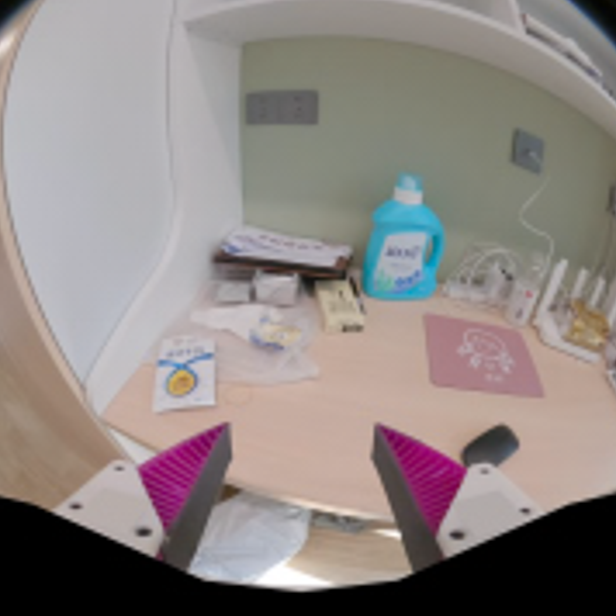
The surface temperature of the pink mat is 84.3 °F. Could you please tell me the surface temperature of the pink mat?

It is 84.3 °F.

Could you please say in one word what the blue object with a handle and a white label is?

Bottle

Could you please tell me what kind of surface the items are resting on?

The items are resting on a light wooden desk.

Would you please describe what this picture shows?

A gripper with two magenta-ribbed fingers faces a desk holding a blue bottle, a pink mat, a dark mouse, white cables, packets and papers, with a green wall behind.

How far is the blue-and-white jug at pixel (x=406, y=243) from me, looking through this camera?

about 59.0 cm

